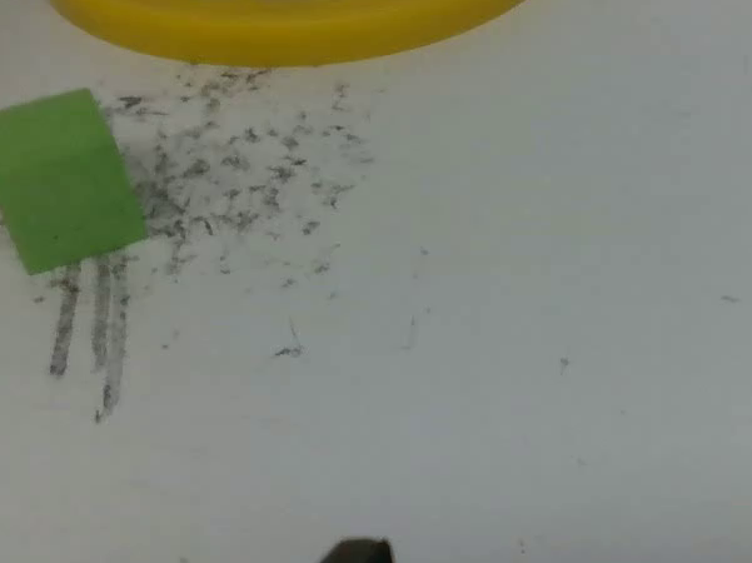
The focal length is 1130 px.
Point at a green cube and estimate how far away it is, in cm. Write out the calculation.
Pixel: (44, 140)
Edges: (31, 102), (87, 257)
Apparent size = sqrt((87 - 31)^2 + (257 - 102)^2) = 165 px
Physical size: about 4.1 cm
Distance from the camera = focal length * physical size / apparent size = 1130 * 4.1 / 165 = 28.1 cm
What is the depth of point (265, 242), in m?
0.304
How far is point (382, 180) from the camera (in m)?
0.321
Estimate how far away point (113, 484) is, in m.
0.249
